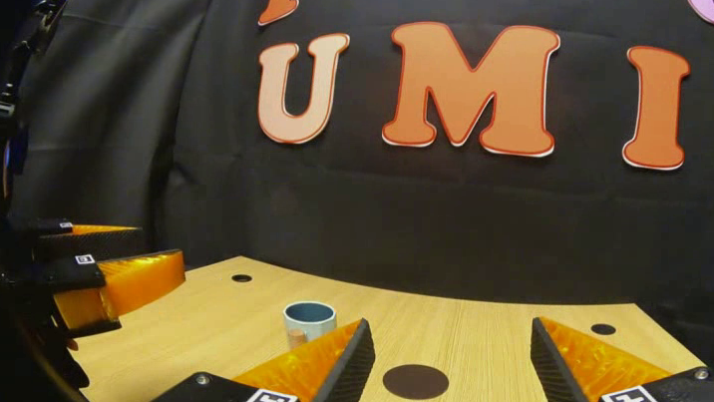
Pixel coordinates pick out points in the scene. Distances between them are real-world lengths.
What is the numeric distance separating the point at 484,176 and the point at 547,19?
1.417 ft

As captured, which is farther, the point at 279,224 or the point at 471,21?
the point at 279,224

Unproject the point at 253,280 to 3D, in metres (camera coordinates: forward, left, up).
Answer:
(0.752, 0.270, -0.222)

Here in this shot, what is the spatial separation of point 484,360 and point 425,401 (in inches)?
5.34

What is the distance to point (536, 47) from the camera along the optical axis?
50.9 centimetres

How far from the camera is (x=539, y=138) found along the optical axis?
550 millimetres

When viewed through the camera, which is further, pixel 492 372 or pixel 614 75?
pixel 614 75

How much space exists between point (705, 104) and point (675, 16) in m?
0.26

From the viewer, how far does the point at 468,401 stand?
30.5 centimetres

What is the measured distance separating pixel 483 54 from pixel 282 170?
61.4cm

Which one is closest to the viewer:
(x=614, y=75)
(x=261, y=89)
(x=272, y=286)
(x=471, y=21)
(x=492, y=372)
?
(x=492, y=372)

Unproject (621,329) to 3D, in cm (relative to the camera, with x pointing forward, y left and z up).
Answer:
(41.8, -49.4, -31.2)

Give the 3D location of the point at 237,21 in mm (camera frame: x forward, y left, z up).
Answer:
(884, 469, 666)

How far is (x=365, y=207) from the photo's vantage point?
77.5 centimetres

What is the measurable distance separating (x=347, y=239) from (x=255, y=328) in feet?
1.24

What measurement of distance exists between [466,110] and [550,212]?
12.19 inches

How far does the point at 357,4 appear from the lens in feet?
2.26

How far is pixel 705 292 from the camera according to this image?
393 millimetres

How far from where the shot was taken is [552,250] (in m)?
0.58

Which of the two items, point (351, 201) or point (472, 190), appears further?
point (351, 201)

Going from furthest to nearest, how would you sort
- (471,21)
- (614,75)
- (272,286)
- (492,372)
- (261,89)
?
(261,89) → (272,286) → (471,21) → (614,75) → (492,372)

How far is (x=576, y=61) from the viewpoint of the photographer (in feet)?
1.56

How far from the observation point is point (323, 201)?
83.0 cm
